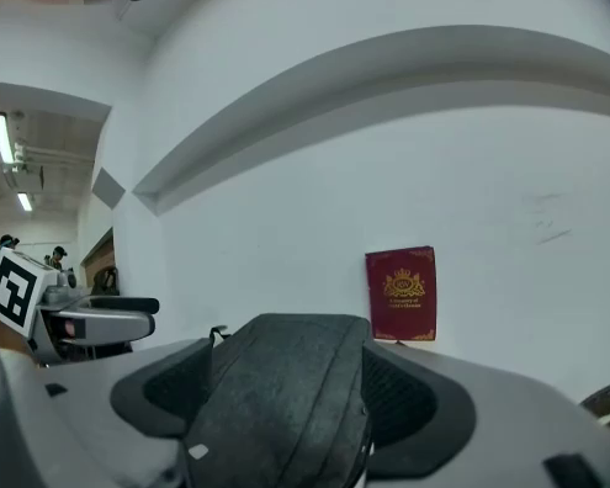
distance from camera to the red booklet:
0.420 m
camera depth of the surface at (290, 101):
0.528 m
